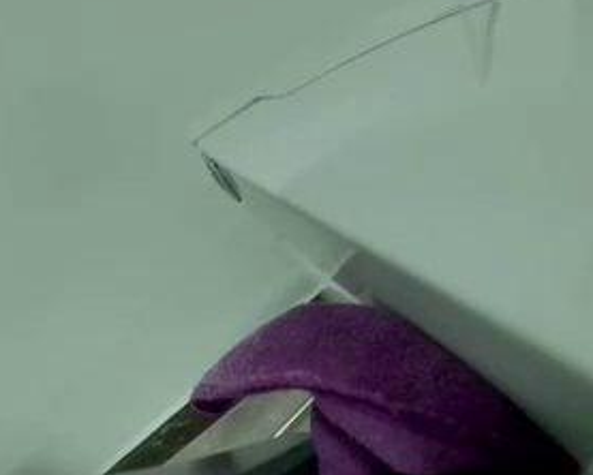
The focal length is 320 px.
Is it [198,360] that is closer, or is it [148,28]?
[148,28]

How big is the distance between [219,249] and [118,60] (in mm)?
365

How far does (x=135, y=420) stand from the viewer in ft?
2.141

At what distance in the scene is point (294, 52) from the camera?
0.559 meters

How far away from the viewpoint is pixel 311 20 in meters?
0.548

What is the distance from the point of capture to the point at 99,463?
64.5 cm

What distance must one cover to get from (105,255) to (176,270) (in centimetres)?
12.9

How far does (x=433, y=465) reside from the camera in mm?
65

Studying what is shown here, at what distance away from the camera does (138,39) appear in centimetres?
47.6

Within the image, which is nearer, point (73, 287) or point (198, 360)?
point (73, 287)

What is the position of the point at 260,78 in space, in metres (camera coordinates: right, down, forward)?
(-0.069, -0.280, 0.557)

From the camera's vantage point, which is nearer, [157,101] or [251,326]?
[157,101]

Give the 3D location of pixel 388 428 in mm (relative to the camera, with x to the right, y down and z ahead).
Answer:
(22, 49, 71)

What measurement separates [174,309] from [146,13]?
1.699 feet

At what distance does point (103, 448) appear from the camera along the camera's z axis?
2.102 ft

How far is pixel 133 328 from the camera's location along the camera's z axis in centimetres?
60.4

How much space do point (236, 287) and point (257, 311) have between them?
2.95 inches

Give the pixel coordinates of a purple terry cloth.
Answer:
(365, 381)
